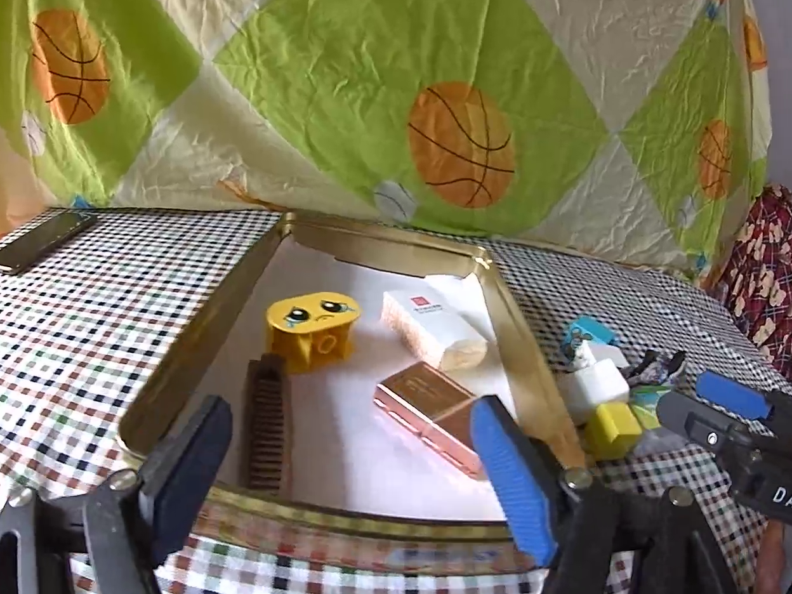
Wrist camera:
Sliding a ruler held flat across the picture from its top edge downward, which of the white packet at 435,329 or the brown comb does the ruler reach first? Return JSON. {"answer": "the white packet"}
Rotate the picture so its right edge becomes the top. Is the yellow face brick at 310,325 now above or below the white packet at 435,329? Return JSON. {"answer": "below"}
If you stuck a marker halfway between the white packet at 435,329 and the brown comb, which side of the marker would the brown comb be on, left or right? Return JSON. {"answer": "left"}
For a loop over y counting up from 0 in top-left-origin pixel coordinates, which is reached first, the white packet at 435,329 or the brown comb? Return JSON. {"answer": "the white packet"}
In the OpenGL convention, where the camera looks down the negative z axis, which object has the more negative z value, the brown comb or the white packet at 435,329? Return JSON. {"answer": "the white packet"}
